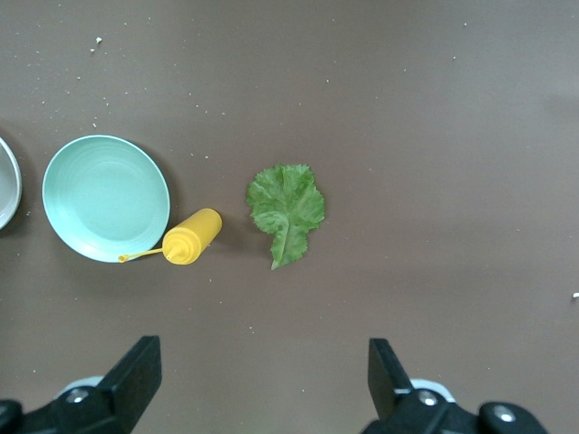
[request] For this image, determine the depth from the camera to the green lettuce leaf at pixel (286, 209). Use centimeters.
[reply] 54.8 centimeters
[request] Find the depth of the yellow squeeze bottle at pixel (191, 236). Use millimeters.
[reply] 427 millimeters
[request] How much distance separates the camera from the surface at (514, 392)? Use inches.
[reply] 24.2 inches
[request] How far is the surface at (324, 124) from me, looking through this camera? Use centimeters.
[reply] 53.3 centimeters
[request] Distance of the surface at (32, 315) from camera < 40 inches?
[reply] yes
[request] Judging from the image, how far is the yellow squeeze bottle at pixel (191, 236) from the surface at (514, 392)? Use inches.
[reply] 24.3 inches
